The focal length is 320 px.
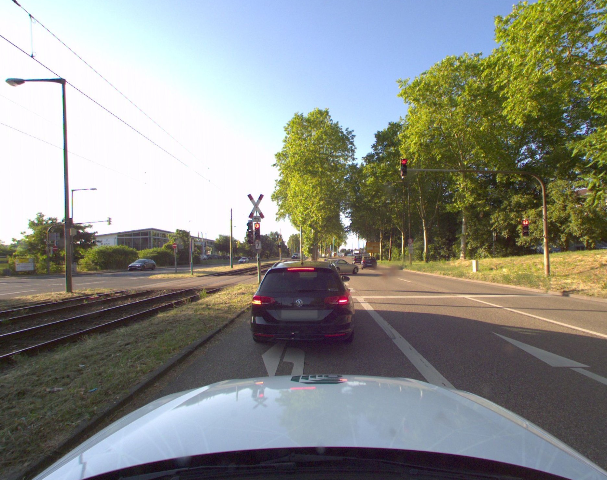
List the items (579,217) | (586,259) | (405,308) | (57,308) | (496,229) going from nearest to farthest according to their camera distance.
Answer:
(405,308) → (57,308) → (586,259) → (579,217) → (496,229)

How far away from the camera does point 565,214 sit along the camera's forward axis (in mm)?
23639

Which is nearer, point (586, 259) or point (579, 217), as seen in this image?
point (586, 259)

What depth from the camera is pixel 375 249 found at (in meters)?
66.9

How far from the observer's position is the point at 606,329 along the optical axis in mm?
5977

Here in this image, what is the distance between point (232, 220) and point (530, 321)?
39915 millimetres

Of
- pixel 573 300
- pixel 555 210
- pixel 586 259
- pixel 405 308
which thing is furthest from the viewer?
pixel 555 210

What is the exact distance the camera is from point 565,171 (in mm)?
27298

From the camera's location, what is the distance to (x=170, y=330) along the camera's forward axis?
6.27 metres

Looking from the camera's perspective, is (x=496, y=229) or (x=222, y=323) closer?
(x=222, y=323)

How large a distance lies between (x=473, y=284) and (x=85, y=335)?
16.1 m

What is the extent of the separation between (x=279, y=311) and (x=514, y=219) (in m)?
29.0

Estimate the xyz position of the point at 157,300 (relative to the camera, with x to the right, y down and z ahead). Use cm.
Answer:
(-574, 236, 1250)

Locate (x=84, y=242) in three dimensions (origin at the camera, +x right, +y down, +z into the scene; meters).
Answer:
(-27.27, 0.44, 40.29)

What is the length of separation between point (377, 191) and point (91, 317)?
4383 centimetres

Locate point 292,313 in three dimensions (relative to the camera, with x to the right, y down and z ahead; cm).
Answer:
(-17, 111, 481)

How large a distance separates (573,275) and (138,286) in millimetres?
22713

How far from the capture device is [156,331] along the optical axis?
20.1 feet

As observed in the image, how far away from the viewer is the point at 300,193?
37.7 metres

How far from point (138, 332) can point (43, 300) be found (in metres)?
9.57

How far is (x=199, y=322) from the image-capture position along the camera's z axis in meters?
6.79

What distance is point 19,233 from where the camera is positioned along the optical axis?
38517 millimetres

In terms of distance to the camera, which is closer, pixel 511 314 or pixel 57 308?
pixel 511 314
